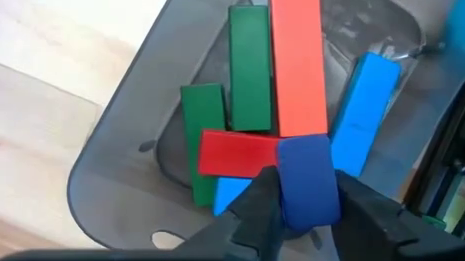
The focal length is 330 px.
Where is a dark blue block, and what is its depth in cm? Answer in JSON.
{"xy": [306, 179], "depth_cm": 8.9}
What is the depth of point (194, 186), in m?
0.20
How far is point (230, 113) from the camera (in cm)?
20.7
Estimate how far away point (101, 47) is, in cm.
20.5
